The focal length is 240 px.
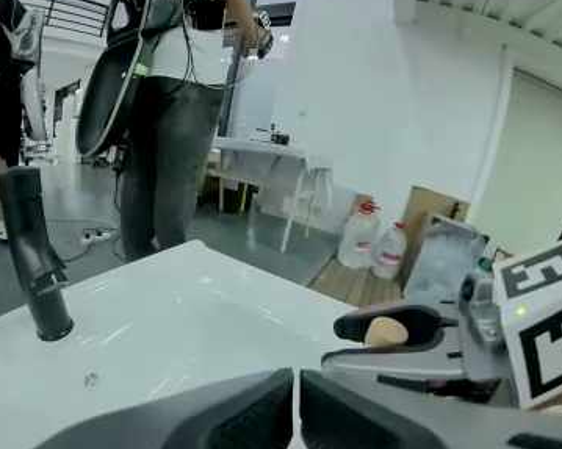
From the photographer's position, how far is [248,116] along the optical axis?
3.392 m

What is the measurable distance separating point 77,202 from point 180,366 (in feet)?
9.201

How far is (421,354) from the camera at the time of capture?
0.126 m

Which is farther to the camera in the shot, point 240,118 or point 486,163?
point 240,118

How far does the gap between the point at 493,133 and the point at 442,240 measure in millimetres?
1298

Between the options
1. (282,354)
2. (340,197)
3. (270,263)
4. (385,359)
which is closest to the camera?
(385,359)

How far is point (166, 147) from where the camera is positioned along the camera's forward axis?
2.945 ft

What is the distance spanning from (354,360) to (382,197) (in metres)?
2.561

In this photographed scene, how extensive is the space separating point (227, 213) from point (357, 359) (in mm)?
2549

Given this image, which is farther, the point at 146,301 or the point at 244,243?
the point at 244,243

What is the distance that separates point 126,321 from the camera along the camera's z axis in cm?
26.9

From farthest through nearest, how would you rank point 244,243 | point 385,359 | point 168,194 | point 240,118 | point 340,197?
point 240,118 > point 340,197 > point 244,243 > point 168,194 > point 385,359

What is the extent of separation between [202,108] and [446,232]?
1959 mm

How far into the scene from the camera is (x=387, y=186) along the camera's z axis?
240.7cm

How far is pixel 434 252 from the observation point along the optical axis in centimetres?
180.0

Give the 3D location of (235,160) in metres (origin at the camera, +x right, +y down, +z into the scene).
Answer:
(-0.433, -0.616, 2.242)

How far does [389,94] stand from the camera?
7.272 feet

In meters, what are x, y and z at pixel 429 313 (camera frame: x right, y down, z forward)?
(0.125, 0.073, 0.168)

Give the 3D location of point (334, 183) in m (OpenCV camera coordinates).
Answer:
(0.600, -0.471, 2.656)

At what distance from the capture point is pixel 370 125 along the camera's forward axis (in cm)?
236.6

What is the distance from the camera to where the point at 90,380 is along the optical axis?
0.613 ft

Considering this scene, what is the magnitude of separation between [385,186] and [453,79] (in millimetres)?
1353
